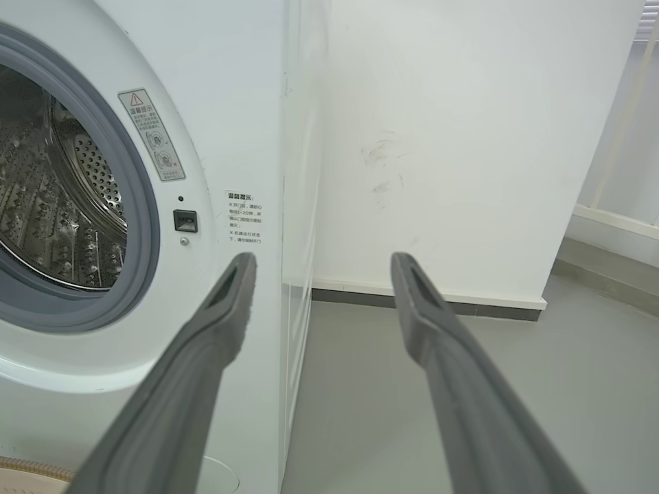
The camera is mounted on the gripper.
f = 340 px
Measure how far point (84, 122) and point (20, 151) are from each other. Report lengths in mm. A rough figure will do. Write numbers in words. Five hundred four millimetres
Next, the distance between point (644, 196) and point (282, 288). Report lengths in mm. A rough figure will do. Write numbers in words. One thousand five hundred forty-four millimetres
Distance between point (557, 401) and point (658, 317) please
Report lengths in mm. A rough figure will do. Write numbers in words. Six hundred fifty-seven millimetres
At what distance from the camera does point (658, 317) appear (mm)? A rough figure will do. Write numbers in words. One thousand ninety-seven millimetres
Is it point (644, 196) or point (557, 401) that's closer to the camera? Point (557, 401)
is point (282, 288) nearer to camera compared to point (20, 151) Yes
